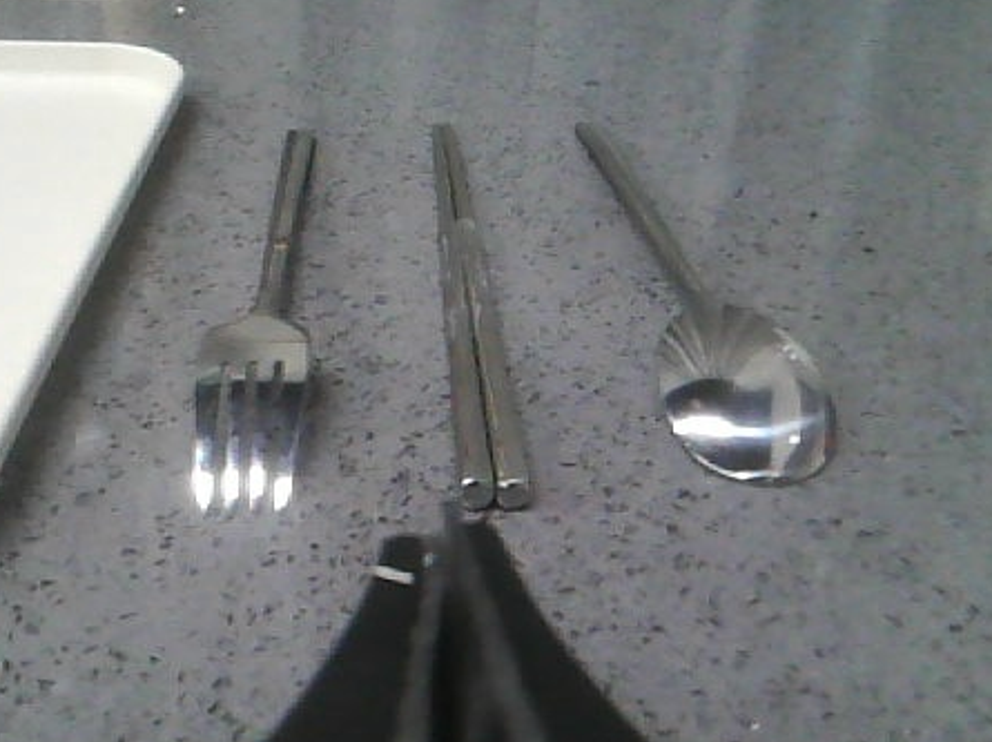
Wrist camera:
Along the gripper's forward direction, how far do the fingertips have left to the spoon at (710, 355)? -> 14.0 centimetres
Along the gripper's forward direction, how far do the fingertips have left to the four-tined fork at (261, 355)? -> 11.7 centimetres
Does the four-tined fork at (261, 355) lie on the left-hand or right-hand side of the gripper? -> left
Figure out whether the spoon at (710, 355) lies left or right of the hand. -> right
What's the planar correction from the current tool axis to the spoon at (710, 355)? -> 6.2 centimetres to the right, 2.8 centimetres down
